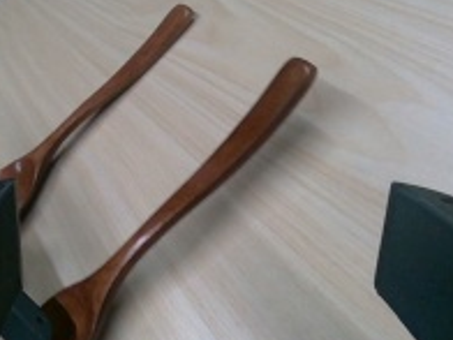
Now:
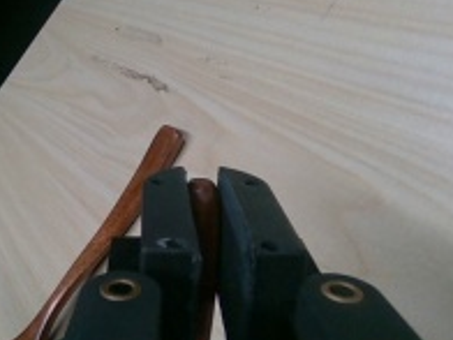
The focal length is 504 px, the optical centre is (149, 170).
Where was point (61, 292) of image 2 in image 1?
[70, 121]
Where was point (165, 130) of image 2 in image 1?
[178, 8]
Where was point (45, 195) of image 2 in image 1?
[59, 58]
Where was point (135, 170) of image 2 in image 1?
[146, 39]
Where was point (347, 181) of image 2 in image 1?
[318, 49]
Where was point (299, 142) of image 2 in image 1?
[287, 22]
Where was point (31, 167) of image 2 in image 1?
[48, 37]
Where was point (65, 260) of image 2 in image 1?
[73, 105]
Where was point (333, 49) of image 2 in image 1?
out of view
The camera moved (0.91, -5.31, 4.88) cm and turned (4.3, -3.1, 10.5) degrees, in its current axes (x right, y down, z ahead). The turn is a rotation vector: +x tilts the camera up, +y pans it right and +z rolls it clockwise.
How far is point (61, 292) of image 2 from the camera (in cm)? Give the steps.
Match in image 1: (70, 121)
Lens distortion: small
Without the rotation = (70, 121) rotated by (-4.3, 3.1, -10.5) degrees = (94, 172)
Parallax in y = 172 - 292 = -120 px
Pixels from centre = 172 - 170 = 2 px
Depth = (focal length * move down - pixels from centre * move ahead) / parallax = (504 * (-5.31) - 2 * 4.88) / (-120) = (-2676.24 - 9.76) / (-120) = -2686 / (-120) = 22.4 cm
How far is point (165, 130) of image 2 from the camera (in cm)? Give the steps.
Match in image 1: (178, 8)
Lens distortion: small
Without the rotation = (178, 8) rotated by (-4.3, 3.1, -10.5) degrees = (178, 43)
Parallax in y = 43 - 130 = -87 px
Pixels from centre = 43 - 170 = -127 px
Depth = (focal length * move down - pixels from centre * move ahead) / parallax = (504 * (-5.31) - (-127) * 4.88) / (-87) = (-2676.24 - (-619.76)) / (-87) = -2056.48 / (-87) = 23.6 cm
